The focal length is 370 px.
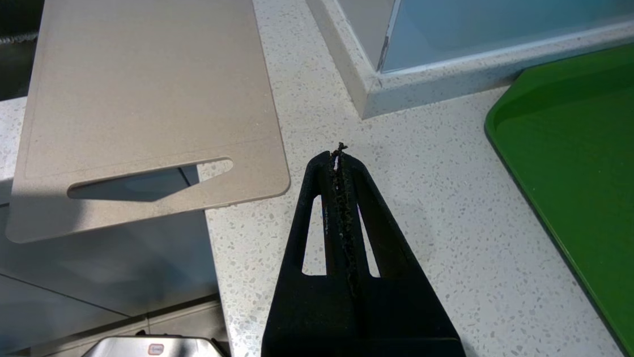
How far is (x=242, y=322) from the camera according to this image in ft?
0.899

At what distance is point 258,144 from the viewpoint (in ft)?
1.134

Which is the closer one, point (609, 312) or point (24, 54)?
point (609, 312)

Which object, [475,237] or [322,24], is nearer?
[475,237]

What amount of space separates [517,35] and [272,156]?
260mm

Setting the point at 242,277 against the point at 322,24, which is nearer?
the point at 242,277

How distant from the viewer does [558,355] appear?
27.4 cm

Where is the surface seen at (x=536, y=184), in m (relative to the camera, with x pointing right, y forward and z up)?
(0.201, 0.344, -0.005)

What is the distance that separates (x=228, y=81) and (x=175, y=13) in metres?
0.128

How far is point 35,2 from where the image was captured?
0.660m

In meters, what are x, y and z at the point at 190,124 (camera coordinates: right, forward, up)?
(-0.125, 0.354, 0.053)

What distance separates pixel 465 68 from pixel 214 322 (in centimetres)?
96.9

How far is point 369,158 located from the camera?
1.131 ft

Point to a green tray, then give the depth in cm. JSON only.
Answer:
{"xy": [594, 177], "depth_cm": 35.1}

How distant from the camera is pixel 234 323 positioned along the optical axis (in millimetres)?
272

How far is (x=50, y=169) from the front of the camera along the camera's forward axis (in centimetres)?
32.4

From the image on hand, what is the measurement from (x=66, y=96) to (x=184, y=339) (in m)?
0.631

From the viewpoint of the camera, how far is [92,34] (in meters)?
0.406
